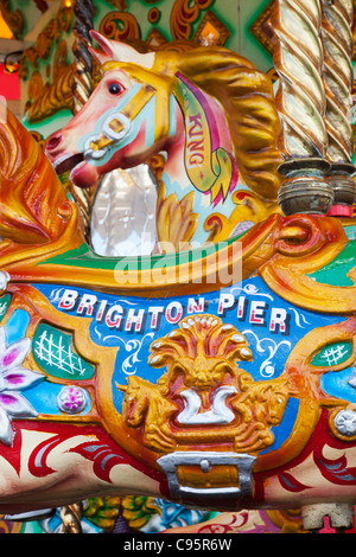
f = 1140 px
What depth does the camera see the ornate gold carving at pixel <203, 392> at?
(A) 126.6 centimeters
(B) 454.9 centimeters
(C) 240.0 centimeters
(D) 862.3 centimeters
(C)
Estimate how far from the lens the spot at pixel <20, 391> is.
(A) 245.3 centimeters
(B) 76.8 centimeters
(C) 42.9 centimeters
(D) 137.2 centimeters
(A)
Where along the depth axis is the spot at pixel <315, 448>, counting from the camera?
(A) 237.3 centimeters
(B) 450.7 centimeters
(A)
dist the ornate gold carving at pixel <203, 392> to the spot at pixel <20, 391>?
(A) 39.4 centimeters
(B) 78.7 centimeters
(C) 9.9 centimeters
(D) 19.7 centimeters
(A)
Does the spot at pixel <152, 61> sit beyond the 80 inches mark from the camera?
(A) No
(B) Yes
(B)
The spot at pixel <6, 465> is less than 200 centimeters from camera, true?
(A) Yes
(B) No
(B)
